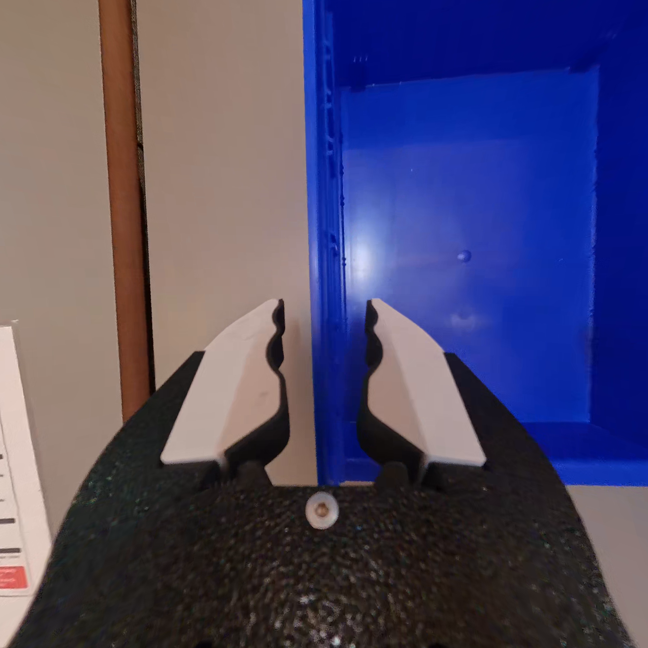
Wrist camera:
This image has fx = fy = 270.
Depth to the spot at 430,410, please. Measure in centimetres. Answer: 7.2cm
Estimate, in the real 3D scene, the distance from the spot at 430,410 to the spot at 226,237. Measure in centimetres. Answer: 20.7cm
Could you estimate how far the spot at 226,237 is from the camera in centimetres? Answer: 22.2cm
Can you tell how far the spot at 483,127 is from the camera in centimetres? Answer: 20.1cm
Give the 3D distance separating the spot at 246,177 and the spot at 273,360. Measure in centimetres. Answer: 18.1cm
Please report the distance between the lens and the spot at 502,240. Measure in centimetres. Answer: 20.5cm
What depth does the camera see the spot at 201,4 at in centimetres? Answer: 21.2cm
